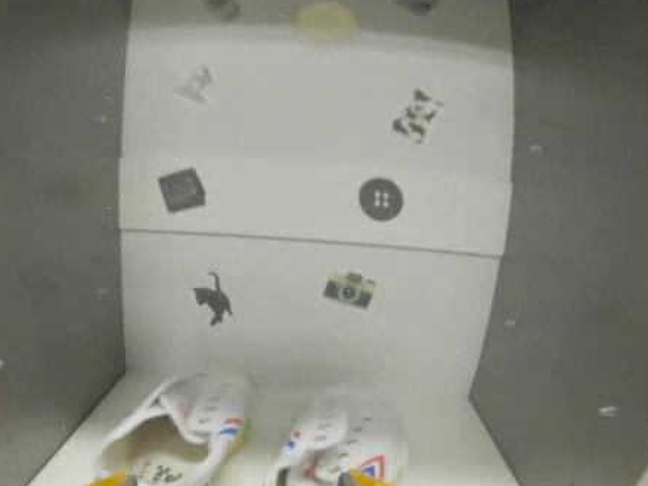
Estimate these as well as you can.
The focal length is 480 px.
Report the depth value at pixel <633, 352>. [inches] 9 inches
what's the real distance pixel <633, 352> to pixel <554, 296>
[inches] 4 inches
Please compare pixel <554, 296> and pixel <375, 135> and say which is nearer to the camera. pixel <554, 296>
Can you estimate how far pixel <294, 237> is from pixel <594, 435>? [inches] 12 inches
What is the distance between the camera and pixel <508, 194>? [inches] 17 inches
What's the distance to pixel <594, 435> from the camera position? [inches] 9 inches
